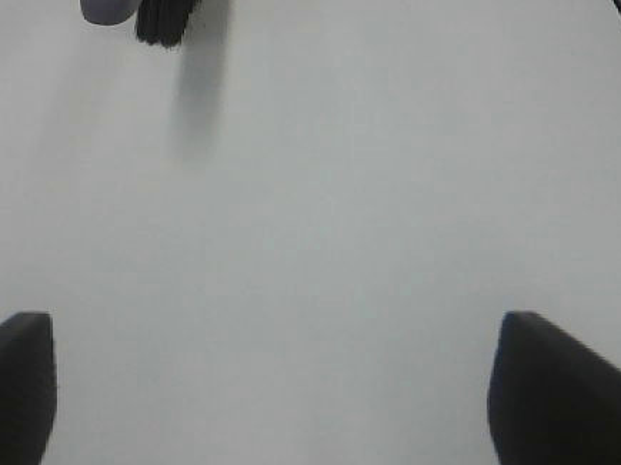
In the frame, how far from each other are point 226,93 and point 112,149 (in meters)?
0.09

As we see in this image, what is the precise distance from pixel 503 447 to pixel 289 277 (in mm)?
295

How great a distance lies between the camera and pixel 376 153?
47.7 centimetres

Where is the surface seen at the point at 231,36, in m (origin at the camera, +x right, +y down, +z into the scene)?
(-0.060, -0.150, 0.536)

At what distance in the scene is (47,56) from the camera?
50.7 centimetres

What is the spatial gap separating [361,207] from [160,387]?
6.48 inches

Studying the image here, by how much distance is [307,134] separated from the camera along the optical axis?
1.578ft

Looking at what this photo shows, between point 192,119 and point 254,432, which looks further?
point 192,119

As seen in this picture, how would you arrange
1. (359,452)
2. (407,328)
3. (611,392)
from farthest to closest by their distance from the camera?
(407,328) > (359,452) > (611,392)

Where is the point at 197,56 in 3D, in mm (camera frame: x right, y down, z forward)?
(-84, -131, 519)

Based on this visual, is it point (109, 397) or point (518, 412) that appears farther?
point (109, 397)

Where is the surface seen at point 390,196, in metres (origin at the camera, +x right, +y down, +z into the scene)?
(0.051, -0.023, 0.455)

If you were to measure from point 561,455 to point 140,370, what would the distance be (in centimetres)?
29.8

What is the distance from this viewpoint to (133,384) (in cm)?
36.6

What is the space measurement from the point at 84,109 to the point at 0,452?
41.3 cm

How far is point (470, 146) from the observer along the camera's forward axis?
1.598 feet

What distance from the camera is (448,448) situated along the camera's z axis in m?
0.36

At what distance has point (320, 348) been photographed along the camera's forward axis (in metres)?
0.39

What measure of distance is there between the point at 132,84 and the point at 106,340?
0.20 meters

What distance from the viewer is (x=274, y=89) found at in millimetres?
506

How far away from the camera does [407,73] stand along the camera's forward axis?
20.73 inches

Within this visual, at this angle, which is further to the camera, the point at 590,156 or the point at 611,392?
the point at 590,156

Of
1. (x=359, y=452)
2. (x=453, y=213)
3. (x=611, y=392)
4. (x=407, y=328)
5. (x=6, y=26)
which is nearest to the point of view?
(x=611, y=392)
